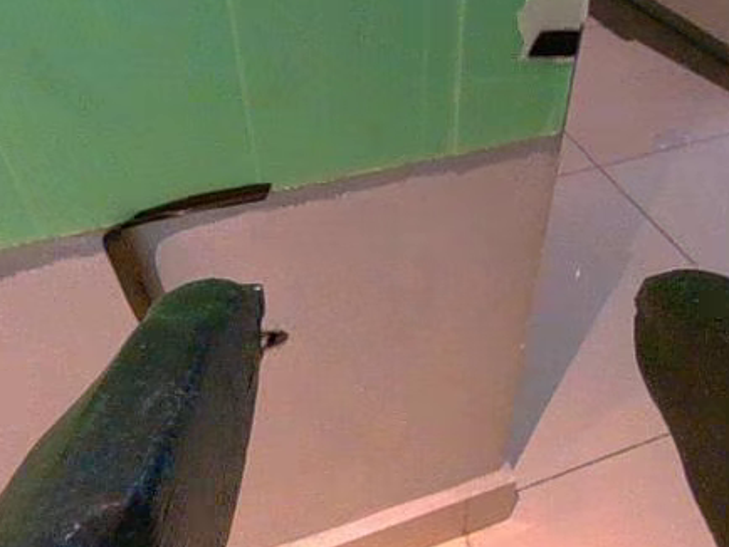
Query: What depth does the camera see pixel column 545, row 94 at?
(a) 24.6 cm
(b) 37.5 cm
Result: (b)
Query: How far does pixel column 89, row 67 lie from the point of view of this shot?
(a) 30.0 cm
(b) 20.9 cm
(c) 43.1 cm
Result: (a)
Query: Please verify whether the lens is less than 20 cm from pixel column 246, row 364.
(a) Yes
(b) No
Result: (a)
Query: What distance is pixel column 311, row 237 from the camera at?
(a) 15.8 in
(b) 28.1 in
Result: (a)
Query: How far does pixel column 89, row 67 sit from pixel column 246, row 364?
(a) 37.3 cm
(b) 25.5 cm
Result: (b)
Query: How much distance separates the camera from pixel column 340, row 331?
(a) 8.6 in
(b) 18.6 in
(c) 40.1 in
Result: (b)
